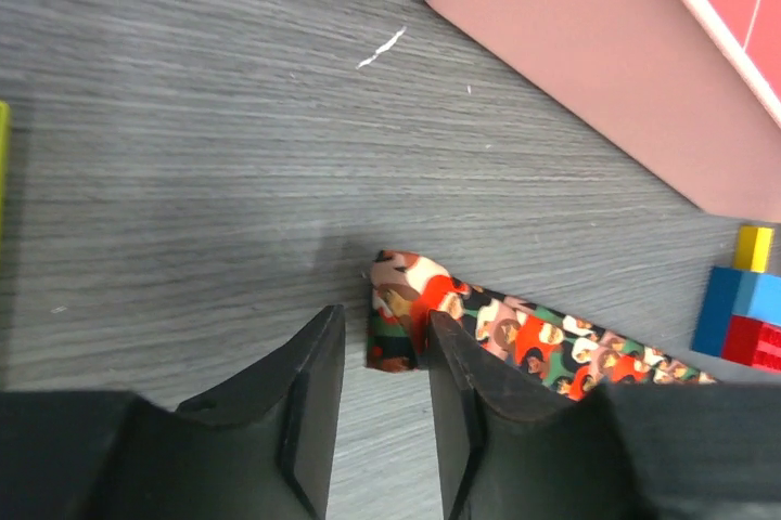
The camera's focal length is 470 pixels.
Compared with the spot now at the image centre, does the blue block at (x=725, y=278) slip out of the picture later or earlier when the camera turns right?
later

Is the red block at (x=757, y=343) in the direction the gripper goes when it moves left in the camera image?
no

